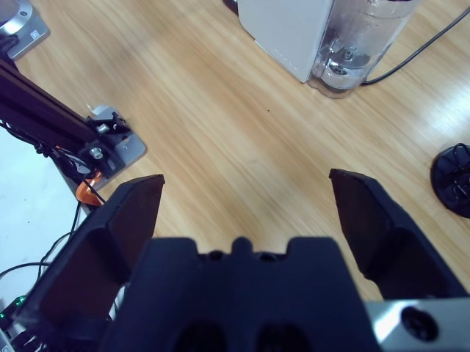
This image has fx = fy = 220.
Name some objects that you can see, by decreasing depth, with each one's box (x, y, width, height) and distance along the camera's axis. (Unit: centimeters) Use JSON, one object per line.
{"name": "metal mounting plate", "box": [91, 105, 56, 84], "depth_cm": 35.4}
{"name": "black round base", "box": [430, 144, 40, 75], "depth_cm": 31.2}

